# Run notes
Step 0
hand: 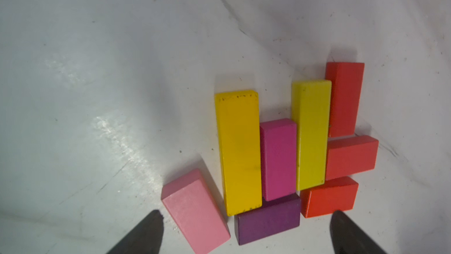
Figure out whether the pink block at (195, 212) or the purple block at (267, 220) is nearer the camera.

The pink block.

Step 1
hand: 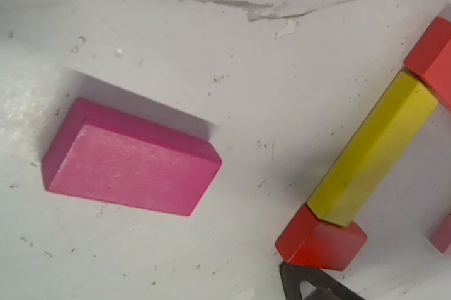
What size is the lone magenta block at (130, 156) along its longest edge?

Roughly 6.1 centimetres.

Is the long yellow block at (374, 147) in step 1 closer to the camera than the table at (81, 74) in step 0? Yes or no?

No.

